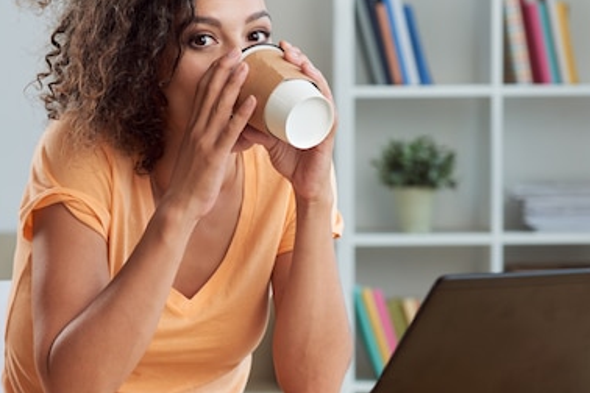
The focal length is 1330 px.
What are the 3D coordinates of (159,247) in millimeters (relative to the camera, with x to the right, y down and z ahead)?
(-148, 55, 1457)

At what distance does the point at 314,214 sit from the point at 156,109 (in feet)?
0.79

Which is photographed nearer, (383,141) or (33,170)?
(33,170)

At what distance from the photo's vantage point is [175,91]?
5.30 ft

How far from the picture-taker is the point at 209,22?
5.18ft

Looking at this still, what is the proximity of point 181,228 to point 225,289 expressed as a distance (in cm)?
20

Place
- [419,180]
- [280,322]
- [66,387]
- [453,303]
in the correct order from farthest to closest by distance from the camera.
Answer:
1. [419,180]
2. [280,322]
3. [66,387]
4. [453,303]

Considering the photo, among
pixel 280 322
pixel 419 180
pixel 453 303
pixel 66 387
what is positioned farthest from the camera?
pixel 419 180

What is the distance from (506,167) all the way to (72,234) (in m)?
2.46

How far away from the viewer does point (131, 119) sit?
1.63 metres

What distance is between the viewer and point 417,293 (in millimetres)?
3846

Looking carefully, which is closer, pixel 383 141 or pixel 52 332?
pixel 52 332

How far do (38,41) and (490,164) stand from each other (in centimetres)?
133

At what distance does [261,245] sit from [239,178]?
0.10 m

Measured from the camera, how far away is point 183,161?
4.81ft

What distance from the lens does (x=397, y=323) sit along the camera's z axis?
3657 mm

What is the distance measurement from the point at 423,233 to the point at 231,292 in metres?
2.03

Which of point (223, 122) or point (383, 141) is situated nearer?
point (223, 122)

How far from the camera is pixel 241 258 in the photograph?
167 cm

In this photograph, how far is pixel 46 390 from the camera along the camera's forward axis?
145cm

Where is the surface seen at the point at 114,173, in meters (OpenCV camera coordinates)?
(-0.22, -0.03, 1.61)

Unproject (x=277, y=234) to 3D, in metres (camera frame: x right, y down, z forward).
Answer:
(-0.02, 0.05, 1.69)

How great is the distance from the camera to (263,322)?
1.67m
